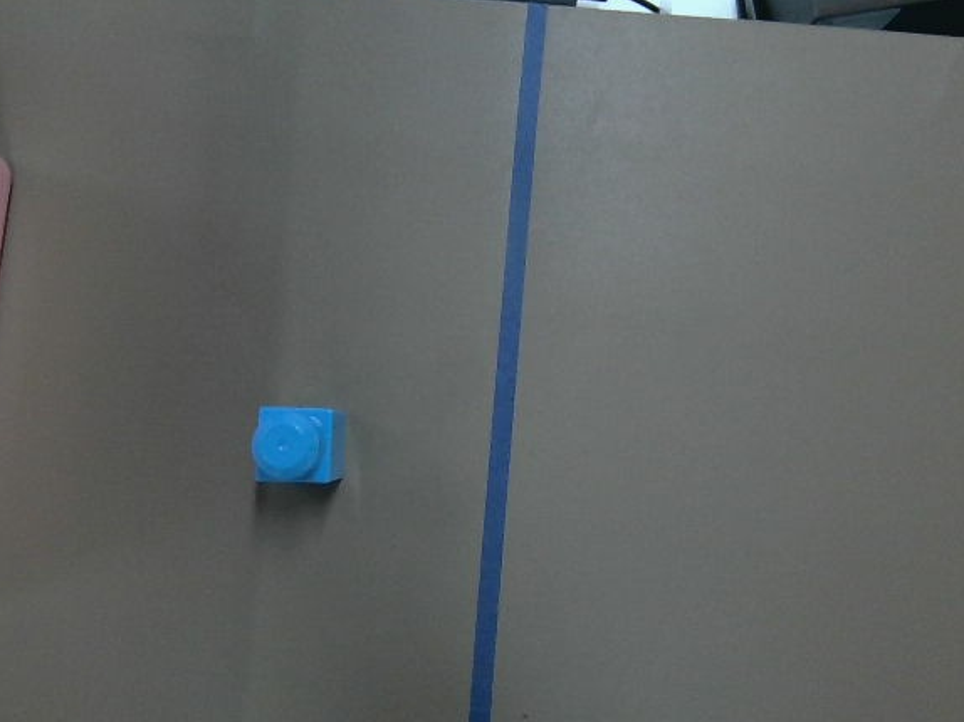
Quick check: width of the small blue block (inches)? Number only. 1.2
